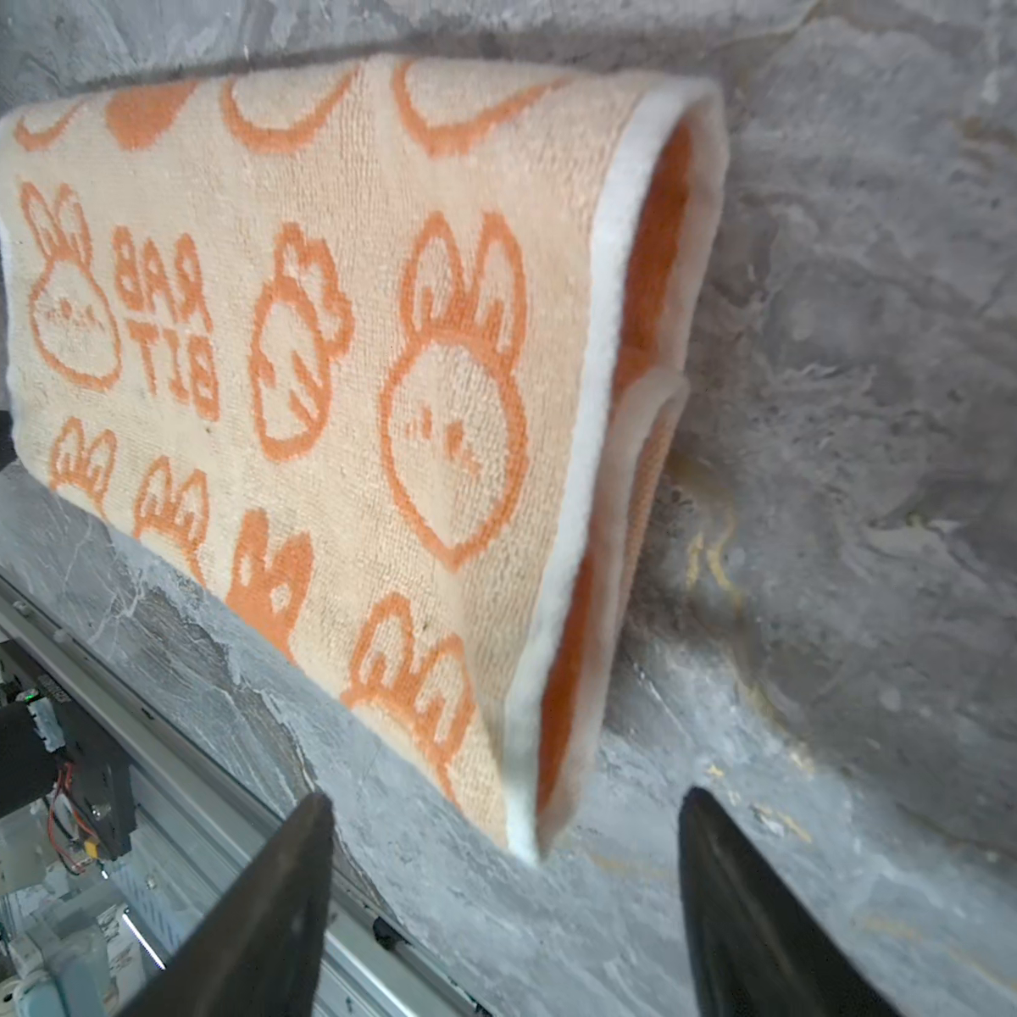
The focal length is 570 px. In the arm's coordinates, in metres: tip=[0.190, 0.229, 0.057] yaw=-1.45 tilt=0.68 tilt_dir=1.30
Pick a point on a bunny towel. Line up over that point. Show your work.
Bunny towel: pixel (347, 352)
Spot straight below the gripper: (556, 761)
Gap right in the picture ≈ -0.057 m
Gap up in the picture ≈ 0.071 m
Picture right, in the arm's axes = (cos(yaw), sin(yaw)) = (cos(-1.45), sin(-1.45)) = (0.121, -0.993)
Picture up, in the arm's axes = (-sin(yaw), cos(yaw)) = (0.993, 0.121)
Move = gap right × picture right + gap up × picture up = -0.057 × (0.121, -0.993) + 0.071 × (0.993, 0.121) = (0.064, 0.065) m
Target = tip + move = (0.190, 0.229) + (0.064, 0.065) = (0.254, 0.294) m
Distance to move = √(0.064² + 0.065²) = 0.091 m
Lined up before the move (within 0.02 m)? 0.091 ≥ 0.02, so no
